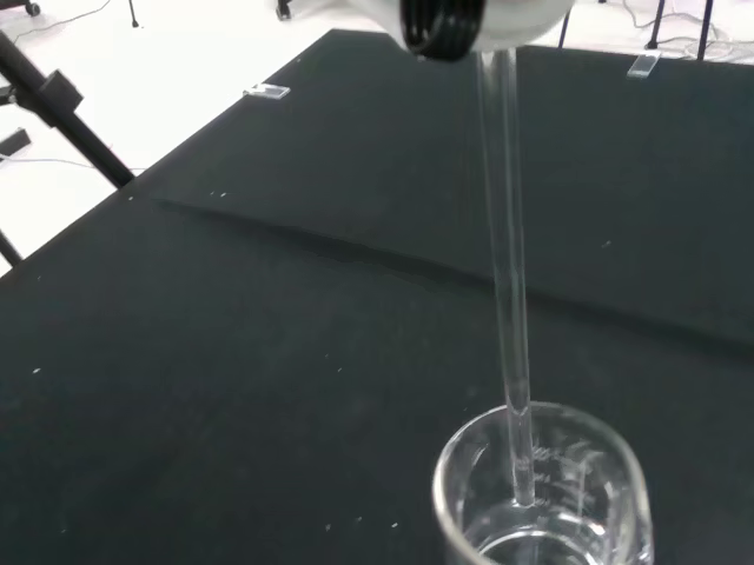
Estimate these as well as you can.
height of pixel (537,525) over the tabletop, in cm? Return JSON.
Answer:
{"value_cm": 3.0}
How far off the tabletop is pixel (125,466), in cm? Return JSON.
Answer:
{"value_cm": 0.0}
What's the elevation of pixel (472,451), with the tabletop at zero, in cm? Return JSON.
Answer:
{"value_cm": 8.6}
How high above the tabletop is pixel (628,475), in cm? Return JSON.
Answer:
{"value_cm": 9.5}
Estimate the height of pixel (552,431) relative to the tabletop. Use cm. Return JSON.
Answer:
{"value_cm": 8.8}
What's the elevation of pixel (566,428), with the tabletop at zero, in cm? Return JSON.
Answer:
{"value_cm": 9.2}
